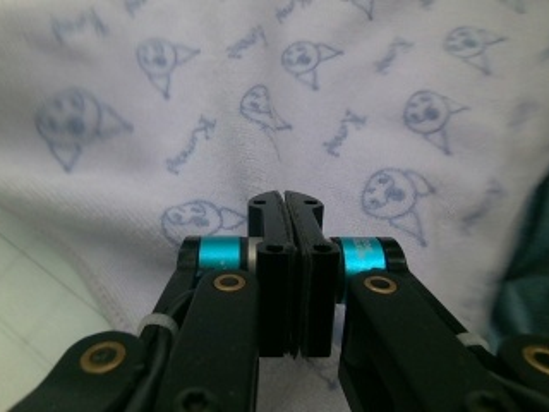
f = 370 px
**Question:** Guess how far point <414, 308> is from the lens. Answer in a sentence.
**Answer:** It's roughly 2.6 inches from the lens.

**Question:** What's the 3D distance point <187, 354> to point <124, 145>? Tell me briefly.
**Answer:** Best guess: 3.7 inches.

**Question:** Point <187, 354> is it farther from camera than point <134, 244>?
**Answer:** no

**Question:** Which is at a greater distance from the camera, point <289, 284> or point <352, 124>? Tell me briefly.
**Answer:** Looks like point <352, 124>.

